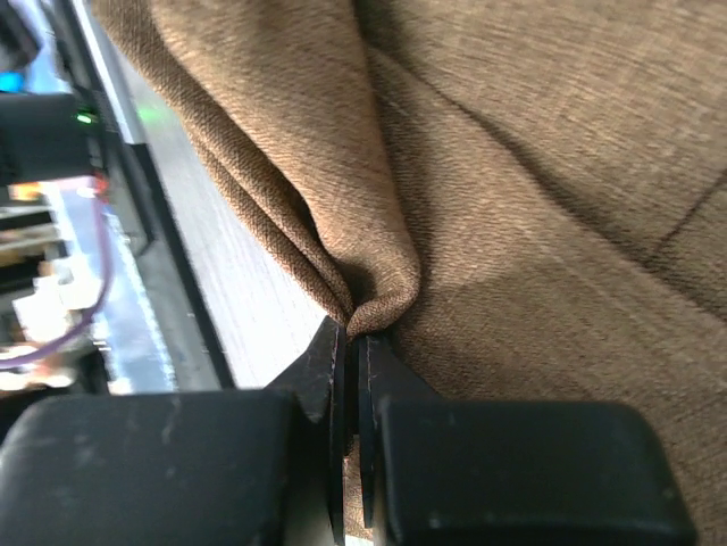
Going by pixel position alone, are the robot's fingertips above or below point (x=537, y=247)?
below
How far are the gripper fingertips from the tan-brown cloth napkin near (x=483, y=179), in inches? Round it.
3 inches
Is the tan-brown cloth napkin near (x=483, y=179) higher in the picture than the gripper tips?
yes
